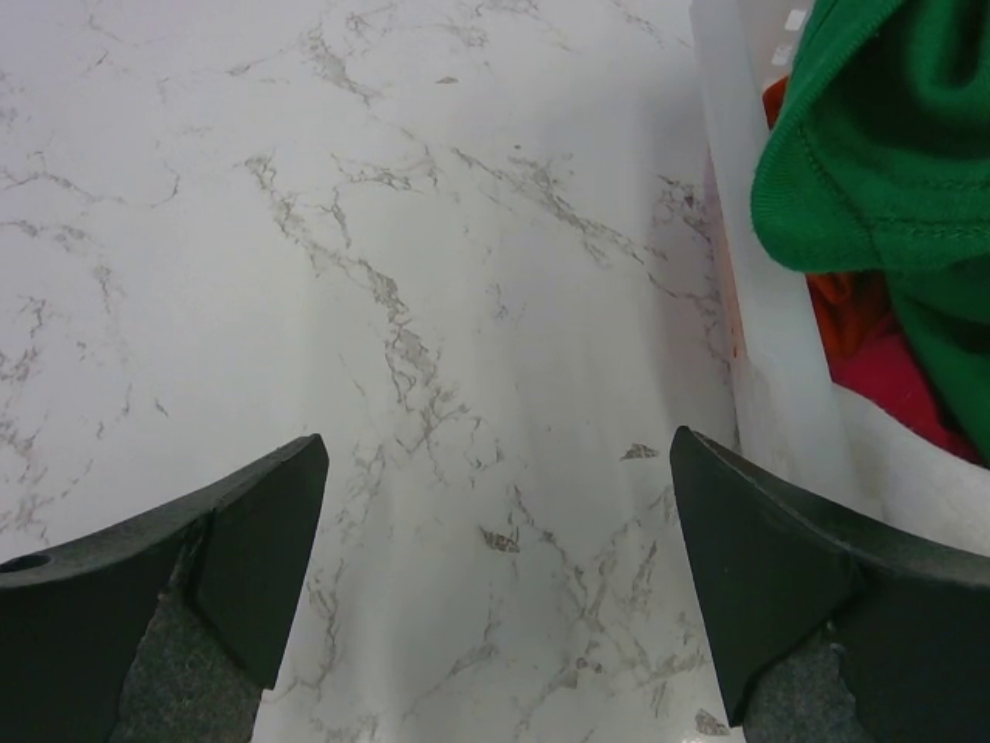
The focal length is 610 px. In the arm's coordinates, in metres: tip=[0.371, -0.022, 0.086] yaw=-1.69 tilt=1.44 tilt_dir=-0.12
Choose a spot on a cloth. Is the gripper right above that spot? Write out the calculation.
Cloth: pixel (871, 178)
Where the gripper would land: (489, 538)
Gap right in the image: about 0.065 m
Gap up in the image: about 0.023 m
Image right, in the arm's axes = (cos(yaw), sin(yaw)) = (cos(-1.69), sin(-1.69)) = (-0.119, -0.993)
Image up, in the arm's axes = (-sin(yaw), cos(yaw)) = (0.993, -0.119)
Move = gap right * image right + gap up * image up = 0.065 * (-0.119, -0.993) + 0.023 * (0.993, -0.119) = (0.015, -0.067) m
Goal = tip + move = (0.371, -0.022) + (0.015, -0.067) = (0.386, -0.089) m
Distance to move = sqrt(0.015^2 + (-0.067)^2) = 0.069 m
Lined up (within 0.02 m)? 0.069 >= 0.02, so no
